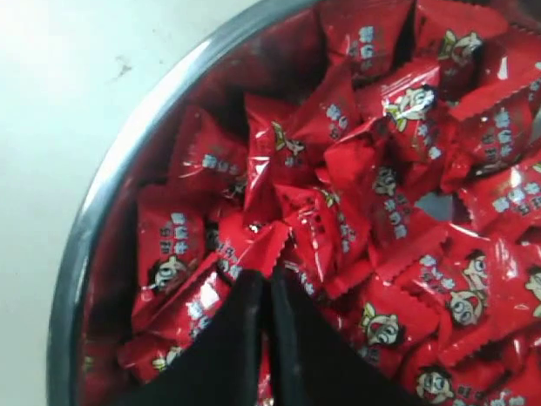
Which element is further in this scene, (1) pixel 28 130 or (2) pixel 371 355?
(1) pixel 28 130

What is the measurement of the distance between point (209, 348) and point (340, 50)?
0.100 m

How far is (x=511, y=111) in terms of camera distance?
0.417 feet

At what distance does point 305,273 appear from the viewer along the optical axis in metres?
0.137

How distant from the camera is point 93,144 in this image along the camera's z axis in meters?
0.164

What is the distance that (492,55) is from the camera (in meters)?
0.141

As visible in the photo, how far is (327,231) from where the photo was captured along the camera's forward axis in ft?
0.443

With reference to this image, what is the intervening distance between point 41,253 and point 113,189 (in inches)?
2.32

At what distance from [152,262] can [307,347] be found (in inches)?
2.82

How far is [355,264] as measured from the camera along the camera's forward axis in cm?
14.1

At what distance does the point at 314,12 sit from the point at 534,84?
77mm

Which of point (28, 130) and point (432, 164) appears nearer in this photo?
point (432, 164)

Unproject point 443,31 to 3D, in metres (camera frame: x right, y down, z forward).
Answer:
(0.054, -0.053, 0.133)

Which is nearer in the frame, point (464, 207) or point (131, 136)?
point (131, 136)

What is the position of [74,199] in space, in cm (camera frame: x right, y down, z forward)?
(-7.4, -0.2, 16.3)

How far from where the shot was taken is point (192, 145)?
134 mm

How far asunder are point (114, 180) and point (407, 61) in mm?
102

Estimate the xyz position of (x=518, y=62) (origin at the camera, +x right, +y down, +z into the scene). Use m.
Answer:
(0.081, -0.046, 0.141)

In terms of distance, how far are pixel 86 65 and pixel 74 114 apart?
0.020 meters

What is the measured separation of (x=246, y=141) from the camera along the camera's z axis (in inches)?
5.78

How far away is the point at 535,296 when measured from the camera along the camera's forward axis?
0.125 meters
